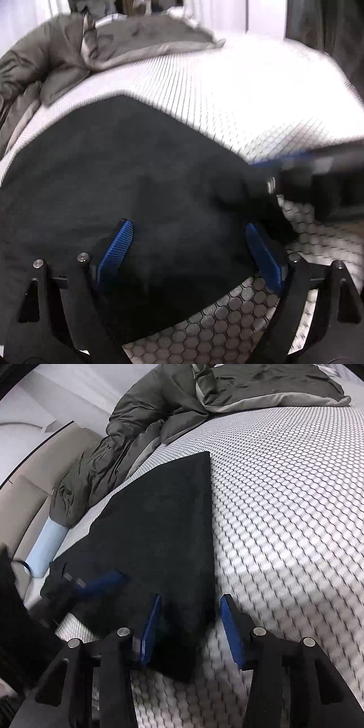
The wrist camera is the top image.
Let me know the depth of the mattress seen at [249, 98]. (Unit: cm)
25.4 cm.
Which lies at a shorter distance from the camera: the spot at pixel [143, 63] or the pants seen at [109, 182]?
The pants seen at [109, 182].
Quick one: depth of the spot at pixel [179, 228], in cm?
12.1 cm.
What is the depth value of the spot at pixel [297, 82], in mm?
289 mm.
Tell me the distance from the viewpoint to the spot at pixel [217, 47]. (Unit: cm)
42.8 cm.
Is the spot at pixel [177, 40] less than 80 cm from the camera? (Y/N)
Y.
